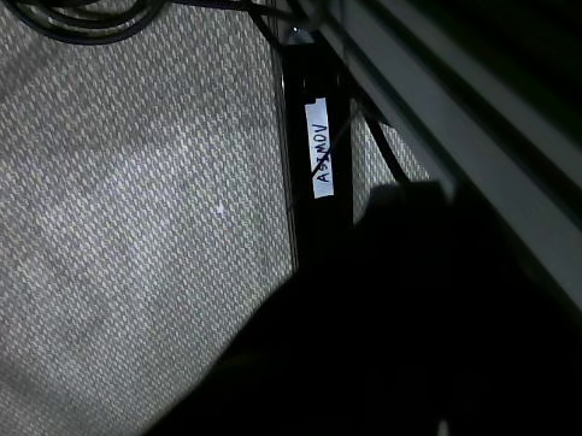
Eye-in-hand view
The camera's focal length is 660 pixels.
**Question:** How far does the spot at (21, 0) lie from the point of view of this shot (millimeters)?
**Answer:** 716

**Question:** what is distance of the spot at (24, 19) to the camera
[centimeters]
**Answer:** 73

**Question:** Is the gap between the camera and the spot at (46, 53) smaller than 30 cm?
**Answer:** no

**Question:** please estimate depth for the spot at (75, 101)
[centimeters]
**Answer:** 78

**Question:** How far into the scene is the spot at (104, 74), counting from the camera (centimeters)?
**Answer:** 76

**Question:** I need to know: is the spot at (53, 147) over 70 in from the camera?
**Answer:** no

